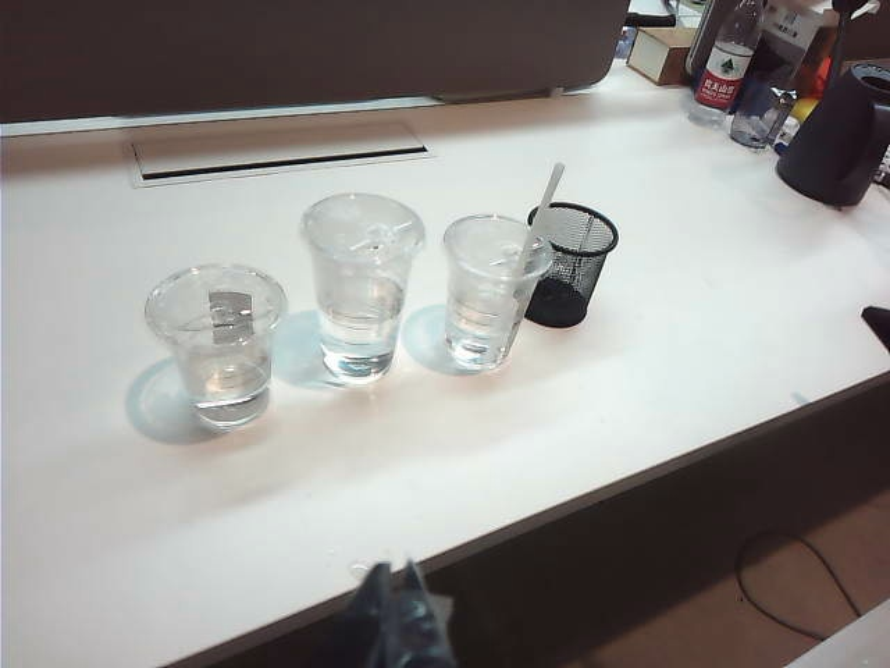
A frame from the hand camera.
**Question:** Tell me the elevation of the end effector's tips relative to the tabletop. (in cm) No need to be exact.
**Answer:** Approximately 33 cm.

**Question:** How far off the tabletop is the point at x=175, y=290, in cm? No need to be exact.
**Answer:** Approximately 11 cm.

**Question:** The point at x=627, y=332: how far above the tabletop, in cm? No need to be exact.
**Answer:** Approximately 0 cm.

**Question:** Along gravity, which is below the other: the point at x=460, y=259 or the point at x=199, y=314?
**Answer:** The point at x=199, y=314.

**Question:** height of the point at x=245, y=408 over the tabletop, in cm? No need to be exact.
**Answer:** Approximately 2 cm.

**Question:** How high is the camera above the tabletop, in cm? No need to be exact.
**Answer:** Approximately 42 cm.

